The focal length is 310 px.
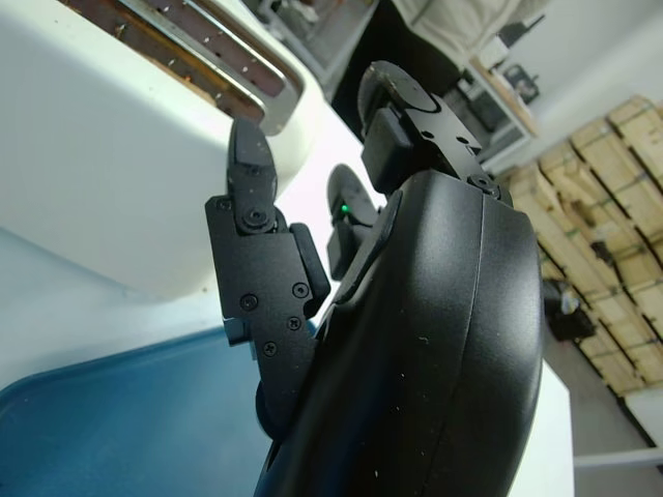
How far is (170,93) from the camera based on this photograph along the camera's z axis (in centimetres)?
12.1

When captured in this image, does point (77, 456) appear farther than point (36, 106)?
Yes

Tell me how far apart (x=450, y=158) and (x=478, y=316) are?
0.049m

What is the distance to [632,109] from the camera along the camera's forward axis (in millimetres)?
2494

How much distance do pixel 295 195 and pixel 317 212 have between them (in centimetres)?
3.5

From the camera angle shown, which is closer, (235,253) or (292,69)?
(235,253)

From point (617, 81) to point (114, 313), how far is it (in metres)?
4.094

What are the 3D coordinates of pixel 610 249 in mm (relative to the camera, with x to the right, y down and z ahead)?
(2477, 40, 2651)

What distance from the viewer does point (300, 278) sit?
78 mm

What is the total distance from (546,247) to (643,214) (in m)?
0.727

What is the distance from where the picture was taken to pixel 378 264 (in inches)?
2.54

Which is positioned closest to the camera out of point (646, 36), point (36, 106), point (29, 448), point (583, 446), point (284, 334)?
point (284, 334)

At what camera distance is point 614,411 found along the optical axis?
2.751 meters

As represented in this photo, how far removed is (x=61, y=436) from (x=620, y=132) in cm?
358.1

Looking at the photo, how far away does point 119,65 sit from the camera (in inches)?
4.44

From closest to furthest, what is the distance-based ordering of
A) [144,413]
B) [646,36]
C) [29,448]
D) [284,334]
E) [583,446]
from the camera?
1. [284,334]
2. [29,448]
3. [144,413]
4. [583,446]
5. [646,36]

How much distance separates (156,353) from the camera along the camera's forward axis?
209 millimetres

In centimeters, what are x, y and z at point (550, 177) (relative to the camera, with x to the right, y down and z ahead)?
(204.2, -60.0, 278.8)

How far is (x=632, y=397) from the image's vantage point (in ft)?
9.108

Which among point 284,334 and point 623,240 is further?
point 623,240

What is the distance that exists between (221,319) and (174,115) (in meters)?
0.177

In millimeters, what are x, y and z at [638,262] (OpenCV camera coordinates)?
(2621, 150, 2534)

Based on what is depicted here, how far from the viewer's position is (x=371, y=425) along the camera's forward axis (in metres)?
0.051
